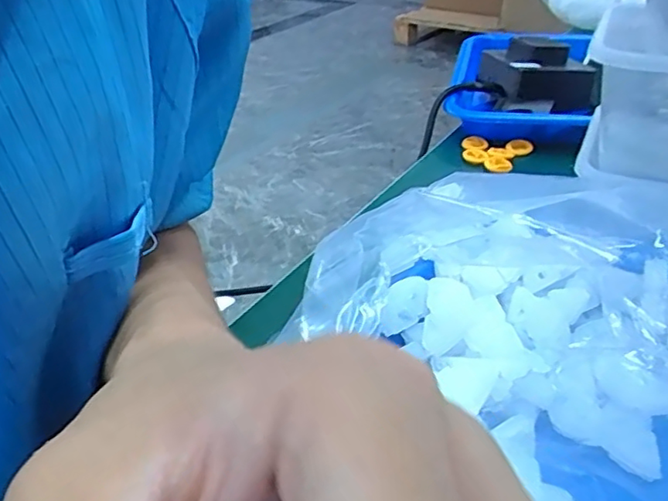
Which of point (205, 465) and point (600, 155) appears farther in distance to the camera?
point (600, 155)

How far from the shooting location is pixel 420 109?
2.136m

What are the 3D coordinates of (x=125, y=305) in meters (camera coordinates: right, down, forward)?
(-0.075, 0.020, 0.220)

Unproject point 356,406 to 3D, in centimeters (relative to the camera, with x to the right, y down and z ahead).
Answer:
(0.3, 2.2, 8.7)

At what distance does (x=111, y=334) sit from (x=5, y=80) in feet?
0.319

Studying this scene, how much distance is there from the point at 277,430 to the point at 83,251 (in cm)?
13.0

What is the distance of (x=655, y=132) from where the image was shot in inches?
10.98

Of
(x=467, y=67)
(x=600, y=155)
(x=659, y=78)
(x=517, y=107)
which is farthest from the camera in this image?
(x=467, y=67)

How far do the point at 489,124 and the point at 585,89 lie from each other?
0.129m

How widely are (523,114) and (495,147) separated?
32 millimetres

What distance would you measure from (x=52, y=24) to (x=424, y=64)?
2736 mm

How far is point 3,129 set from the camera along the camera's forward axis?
0.161 meters

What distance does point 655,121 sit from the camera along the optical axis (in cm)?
27.8

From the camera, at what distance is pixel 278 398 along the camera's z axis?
9.6 cm

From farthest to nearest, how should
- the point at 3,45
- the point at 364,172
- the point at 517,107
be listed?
the point at 364,172, the point at 517,107, the point at 3,45

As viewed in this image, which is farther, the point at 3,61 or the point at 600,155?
the point at 600,155

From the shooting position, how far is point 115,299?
0.713 feet

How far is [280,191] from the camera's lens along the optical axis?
6.107 feet

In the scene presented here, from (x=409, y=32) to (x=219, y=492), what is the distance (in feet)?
9.413

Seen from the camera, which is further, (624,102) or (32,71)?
(624,102)

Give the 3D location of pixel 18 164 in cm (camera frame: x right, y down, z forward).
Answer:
(-8.5, -2.3, 16.5)

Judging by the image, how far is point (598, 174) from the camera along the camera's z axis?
29.4 centimetres

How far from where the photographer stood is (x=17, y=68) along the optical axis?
159 mm
